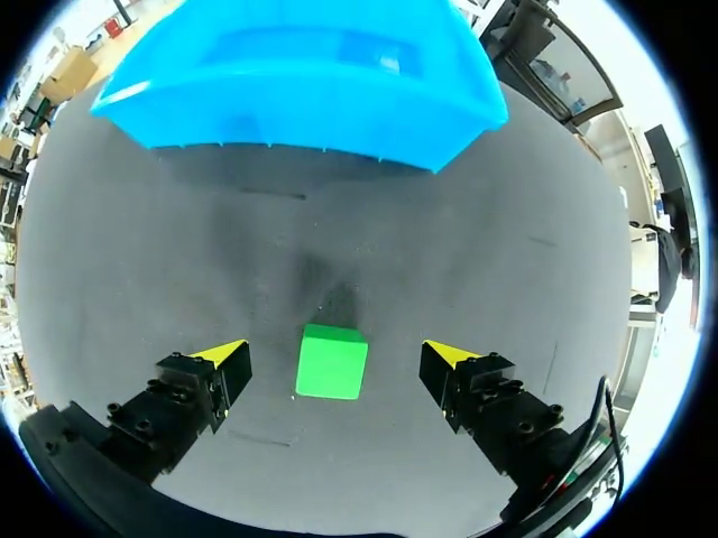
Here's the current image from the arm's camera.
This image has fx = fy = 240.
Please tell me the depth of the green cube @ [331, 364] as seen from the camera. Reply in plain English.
The depth is 9.4 cm.
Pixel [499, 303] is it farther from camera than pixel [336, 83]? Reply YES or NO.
YES
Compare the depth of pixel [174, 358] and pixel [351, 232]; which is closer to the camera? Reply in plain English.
Pixel [174, 358], by the look of it.
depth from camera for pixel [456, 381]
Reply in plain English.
Roughly 7.2 cm.
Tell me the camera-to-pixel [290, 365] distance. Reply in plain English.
I'd estimate 12.0 cm.
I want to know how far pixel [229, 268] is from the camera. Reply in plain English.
Pixel [229, 268] sits about 12.0 cm away.
